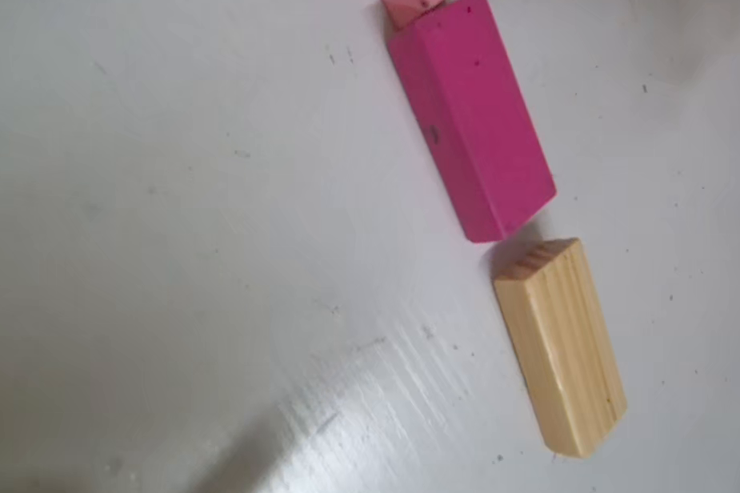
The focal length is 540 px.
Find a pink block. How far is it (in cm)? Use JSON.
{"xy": [449, 50], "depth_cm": 14.2}
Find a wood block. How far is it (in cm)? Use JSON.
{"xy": [545, 290], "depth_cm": 16.0}
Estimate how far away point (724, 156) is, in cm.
25.1
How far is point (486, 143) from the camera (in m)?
0.15
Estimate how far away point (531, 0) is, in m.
0.18
